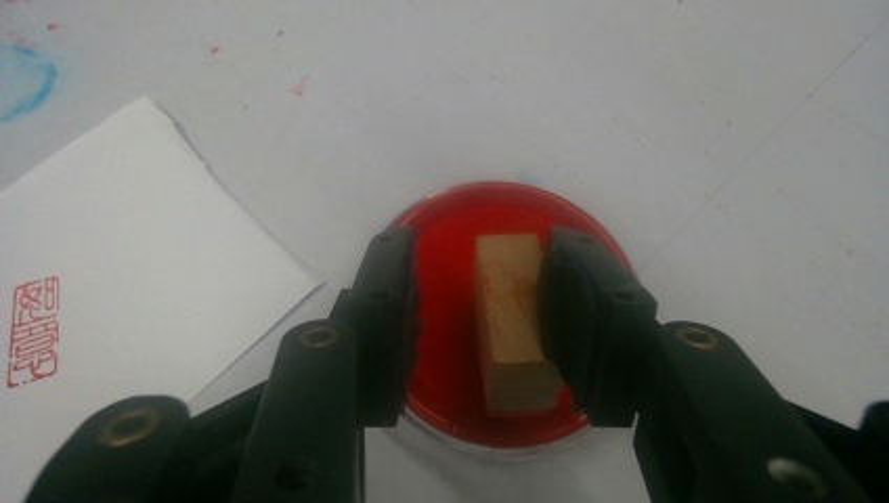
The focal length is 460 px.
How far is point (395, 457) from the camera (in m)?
0.120
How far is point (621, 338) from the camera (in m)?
0.072
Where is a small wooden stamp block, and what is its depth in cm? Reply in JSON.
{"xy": [512, 315], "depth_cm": 9.3}
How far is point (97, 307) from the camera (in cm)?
13.6
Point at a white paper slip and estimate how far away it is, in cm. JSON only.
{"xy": [116, 229], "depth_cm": 14.8}
